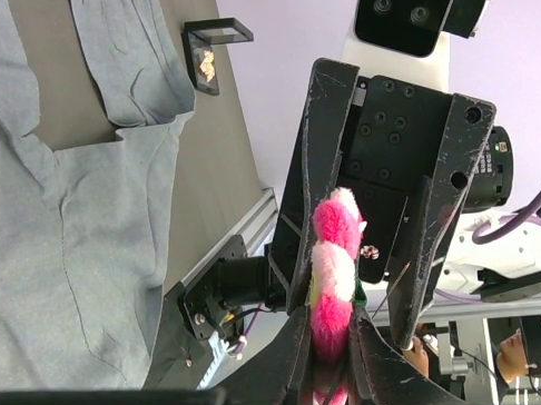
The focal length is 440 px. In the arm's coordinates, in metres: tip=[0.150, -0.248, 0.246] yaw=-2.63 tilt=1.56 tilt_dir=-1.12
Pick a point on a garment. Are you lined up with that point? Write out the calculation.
Garment: at (56, 214)
Where the gripper would land if lowered straight down: left of the image
Gap right in the image ≈ 0.052 m
Gap up in the image ≈ 0.145 m
Image right, in the arm's axes = (cos(yaw), sin(yaw)) = (cos(-2.63), sin(-2.63)) = (-0.872, -0.490)
Image up, in the arm's axes = (-sin(yaw), cos(yaw)) = (0.490, -0.872)
Move = gap right × image right + gap up × image up = 0.052 × (-0.872, -0.490) + 0.145 × (0.490, -0.872) = (0.026, -0.152) m
Goal = tip + move = (0.150, -0.248) + (0.026, -0.152) = (0.176, -0.400) m
Length of the move = √(0.026² + (-0.152)²) = 0.154 m
Lined up (within 0.02 m)? 0.154 ≥ 0.02, so no
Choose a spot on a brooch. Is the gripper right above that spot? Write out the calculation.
Brooch: at (335, 270)
Where the gripper would land if lowered straight down: left of the image
Gap right in the image ≈ -0.031 m (measured parallel to the ground, though from here the point appears right of the landing spot)
Gap up in the image ≈ -0.003 m
Image right, in the arm's axes = (cos(yaw), sin(yaw)) = (cos(-2.63), sin(-2.63)) = (-0.872, -0.490)
Image up, in the arm's axes = (-sin(yaw), cos(yaw)) = (0.490, -0.872)
Move = gap right × image right + gap up × image up = -0.031 × (-0.872, -0.490) + (-0.003) × (0.490, -0.872) = (0.026, 0.018) m
Goal = tip + move = (0.150, -0.248) + (0.026, 0.018) = (0.176, -0.230) m
Length of the move = √(0.026² + 0.018²) = 0.032 m
Lined up (within 0.02 m)? 0.032 ≥ 0.02, so no
